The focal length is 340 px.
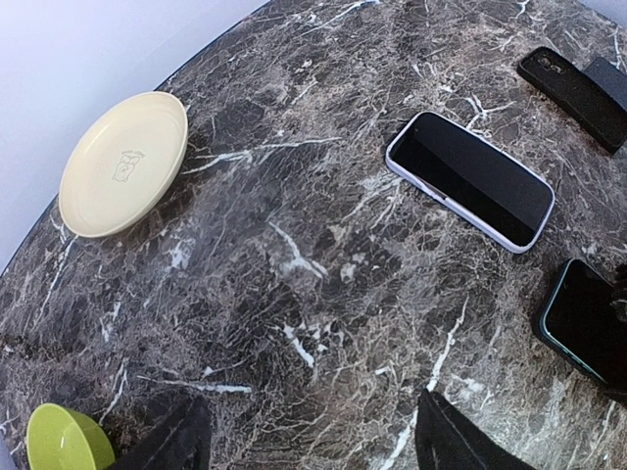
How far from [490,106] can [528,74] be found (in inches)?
2.97

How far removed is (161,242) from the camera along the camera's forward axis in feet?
1.04

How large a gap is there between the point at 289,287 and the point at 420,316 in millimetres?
108

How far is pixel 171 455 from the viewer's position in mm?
63

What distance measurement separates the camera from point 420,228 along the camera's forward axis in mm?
267

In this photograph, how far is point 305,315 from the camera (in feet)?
0.86

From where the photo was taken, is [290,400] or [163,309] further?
[163,309]

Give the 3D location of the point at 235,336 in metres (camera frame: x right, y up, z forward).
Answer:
(-0.058, -0.083, 0.267)

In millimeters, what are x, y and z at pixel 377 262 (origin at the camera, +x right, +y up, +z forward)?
(57, -21, 265)

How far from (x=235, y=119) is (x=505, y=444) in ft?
1.32

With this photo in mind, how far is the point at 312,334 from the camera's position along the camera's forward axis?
0.837 ft

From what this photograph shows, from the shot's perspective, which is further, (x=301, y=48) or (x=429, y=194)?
(x=301, y=48)

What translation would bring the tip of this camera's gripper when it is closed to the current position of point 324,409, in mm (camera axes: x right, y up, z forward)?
(12, -77, 139)

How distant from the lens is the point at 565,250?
0.755 ft

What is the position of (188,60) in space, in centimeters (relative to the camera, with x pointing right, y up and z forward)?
(-18.2, 27.4, 45.3)

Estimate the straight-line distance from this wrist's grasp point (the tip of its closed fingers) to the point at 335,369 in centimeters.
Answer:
15.8

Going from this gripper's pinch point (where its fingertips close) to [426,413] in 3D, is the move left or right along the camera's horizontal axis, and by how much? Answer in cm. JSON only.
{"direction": "right", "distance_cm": 3.3}

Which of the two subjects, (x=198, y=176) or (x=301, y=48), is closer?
(x=198, y=176)

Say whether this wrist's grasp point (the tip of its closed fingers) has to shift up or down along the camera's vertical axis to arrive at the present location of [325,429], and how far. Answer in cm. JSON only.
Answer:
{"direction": "down", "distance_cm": 9.2}

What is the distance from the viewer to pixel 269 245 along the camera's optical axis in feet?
0.95

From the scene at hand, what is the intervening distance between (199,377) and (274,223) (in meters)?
0.15

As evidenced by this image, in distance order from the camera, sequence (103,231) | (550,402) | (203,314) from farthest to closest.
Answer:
(103,231), (203,314), (550,402)

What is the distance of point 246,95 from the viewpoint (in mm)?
367

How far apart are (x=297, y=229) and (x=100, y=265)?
0.23m

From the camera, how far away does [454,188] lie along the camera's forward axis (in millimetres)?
261

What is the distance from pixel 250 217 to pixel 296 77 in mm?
180

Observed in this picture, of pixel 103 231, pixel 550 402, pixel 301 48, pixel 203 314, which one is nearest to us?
pixel 550 402
